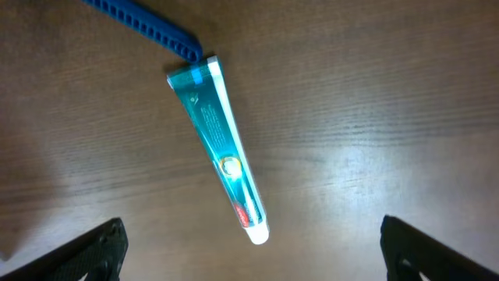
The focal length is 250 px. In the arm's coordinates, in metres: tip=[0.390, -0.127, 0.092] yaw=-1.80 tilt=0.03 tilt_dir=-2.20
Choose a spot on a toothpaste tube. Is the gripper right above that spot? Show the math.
Toothpaste tube: at (196, 81)
Going straight down, the gripper lands at: (243, 129)
Error right in the image ≈ -0.029 m
Error up in the image ≈ 0.037 m
Image right, in the arm's axes = (cos(yaw), sin(yaw)) = (cos(-1.80), sin(-1.80)) = (-0.227, -0.974)
Image up, in the arm's axes = (-sin(yaw), cos(yaw)) = (0.974, -0.227)
Move = error right · image right + error up · image up = -0.029 · (-0.227, -0.974) + 0.037 · (0.974, -0.227) = (0.043, 0.020) m
Goal = tip + move = (0.390, -0.127) + (0.043, 0.020) = (0.433, -0.107) m
Distance to move = √(0.043² + 0.020²) = 0.047 m
Lined up (within 0.02 m)? 0.047 ≥ 0.02, so no
